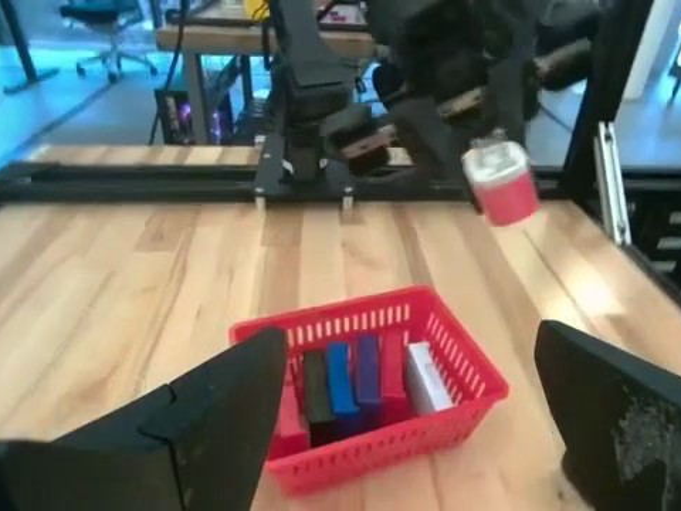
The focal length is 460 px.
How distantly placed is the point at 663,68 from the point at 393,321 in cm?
465.5

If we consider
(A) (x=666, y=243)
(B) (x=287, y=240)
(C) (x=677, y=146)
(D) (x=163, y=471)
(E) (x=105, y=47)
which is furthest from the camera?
(E) (x=105, y=47)

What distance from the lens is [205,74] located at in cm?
190.5

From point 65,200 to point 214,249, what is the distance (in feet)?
0.736

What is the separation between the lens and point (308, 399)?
0.290 metres

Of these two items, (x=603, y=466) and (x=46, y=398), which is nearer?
(x=603, y=466)

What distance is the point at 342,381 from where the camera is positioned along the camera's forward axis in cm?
30.2

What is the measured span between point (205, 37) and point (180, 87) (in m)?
0.675

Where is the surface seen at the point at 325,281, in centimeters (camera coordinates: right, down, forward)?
(-1.4, 2.6, 45.3)

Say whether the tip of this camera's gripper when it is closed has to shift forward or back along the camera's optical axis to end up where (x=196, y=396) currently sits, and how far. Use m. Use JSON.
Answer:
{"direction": "back", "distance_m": 0.038}

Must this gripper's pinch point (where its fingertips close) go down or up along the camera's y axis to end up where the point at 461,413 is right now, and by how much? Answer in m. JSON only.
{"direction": "down", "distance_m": 0.073}

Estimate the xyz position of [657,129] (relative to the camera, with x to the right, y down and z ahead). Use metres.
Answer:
(2.268, -0.899, 3.105)

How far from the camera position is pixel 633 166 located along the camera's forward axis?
25.03 inches

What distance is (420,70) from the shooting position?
28.9 cm

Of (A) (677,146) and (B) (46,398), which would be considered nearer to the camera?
(B) (46,398)

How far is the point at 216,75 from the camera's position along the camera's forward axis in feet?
6.952

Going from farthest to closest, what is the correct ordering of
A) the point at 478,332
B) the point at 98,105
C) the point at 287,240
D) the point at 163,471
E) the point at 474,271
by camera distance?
the point at 98,105, the point at 287,240, the point at 474,271, the point at 478,332, the point at 163,471

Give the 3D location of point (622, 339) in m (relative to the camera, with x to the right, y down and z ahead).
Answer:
(0.247, 0.074, 0.383)

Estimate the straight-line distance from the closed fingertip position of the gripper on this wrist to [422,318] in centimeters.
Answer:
24.7

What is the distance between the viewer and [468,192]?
27.0 centimetres

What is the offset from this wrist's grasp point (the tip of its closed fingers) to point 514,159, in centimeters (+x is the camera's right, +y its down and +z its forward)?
(7.4, -7.1, 13.0)

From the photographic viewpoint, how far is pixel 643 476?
0.067m

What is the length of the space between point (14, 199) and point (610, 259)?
70.3 cm

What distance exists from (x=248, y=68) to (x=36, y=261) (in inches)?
103.81

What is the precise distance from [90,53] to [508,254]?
4.965 meters

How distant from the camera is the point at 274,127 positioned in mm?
546

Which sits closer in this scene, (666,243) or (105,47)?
(666,243)
